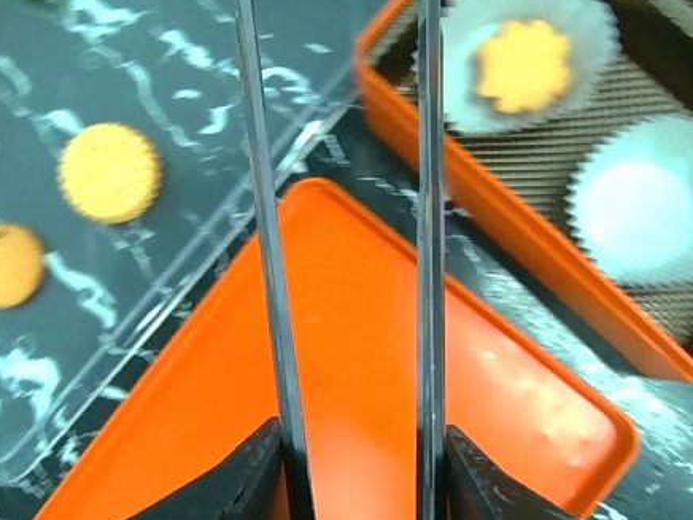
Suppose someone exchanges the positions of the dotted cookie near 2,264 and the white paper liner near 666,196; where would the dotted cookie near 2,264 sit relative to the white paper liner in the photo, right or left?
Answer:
right
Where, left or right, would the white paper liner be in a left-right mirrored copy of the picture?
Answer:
left
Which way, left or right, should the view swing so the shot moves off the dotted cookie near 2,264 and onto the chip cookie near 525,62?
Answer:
right
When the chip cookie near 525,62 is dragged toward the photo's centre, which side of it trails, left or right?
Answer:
right
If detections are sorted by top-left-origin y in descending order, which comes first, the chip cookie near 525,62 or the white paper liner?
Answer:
the white paper liner
